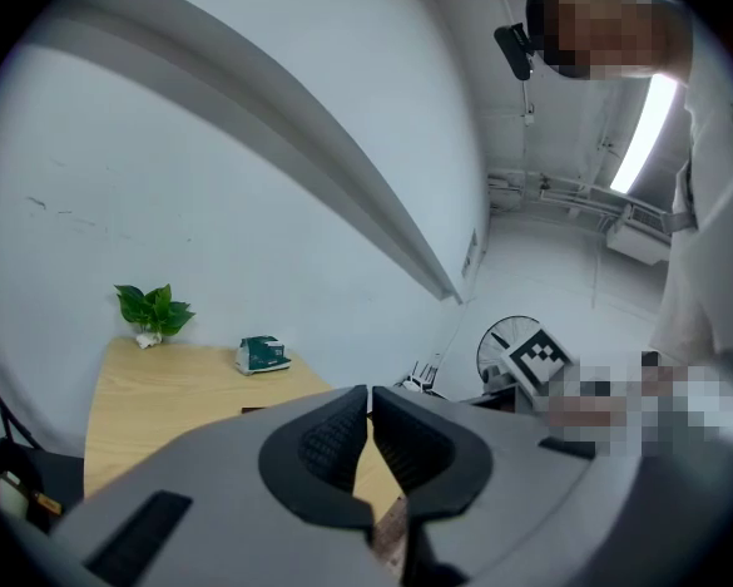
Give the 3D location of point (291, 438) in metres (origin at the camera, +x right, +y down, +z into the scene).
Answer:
(-0.027, 0.052, 0.055)

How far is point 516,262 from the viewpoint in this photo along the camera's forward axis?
231.9cm

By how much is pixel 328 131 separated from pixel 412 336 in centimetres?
164.1

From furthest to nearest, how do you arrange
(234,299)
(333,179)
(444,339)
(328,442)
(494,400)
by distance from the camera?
1. (444,339)
2. (333,179)
3. (234,299)
4. (494,400)
5. (328,442)

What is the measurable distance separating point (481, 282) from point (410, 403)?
9.732 feet

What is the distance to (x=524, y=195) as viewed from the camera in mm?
1962

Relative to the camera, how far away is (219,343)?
0.521m

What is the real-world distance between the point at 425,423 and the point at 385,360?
1.460 metres

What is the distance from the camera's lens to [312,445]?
0.061 m

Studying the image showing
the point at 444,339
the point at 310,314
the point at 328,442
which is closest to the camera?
the point at 328,442

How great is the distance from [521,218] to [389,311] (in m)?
2.927

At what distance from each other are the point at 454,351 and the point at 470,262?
3.994 ft

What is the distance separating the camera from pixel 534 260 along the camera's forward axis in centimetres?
217.6

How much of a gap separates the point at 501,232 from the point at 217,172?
11.183 feet

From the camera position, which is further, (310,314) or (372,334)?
(372,334)

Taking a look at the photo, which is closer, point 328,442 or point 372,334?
point 328,442

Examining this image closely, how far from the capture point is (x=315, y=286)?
2.472ft

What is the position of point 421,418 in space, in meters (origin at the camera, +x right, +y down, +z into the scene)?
(0.023, 0.053, 0.069)

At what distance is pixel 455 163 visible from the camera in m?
1.112

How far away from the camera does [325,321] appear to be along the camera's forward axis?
851 mm

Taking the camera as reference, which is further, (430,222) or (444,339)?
(444,339)

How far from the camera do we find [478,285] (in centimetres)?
253.7

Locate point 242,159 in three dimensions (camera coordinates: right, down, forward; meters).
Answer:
(-0.353, -0.380, 0.416)
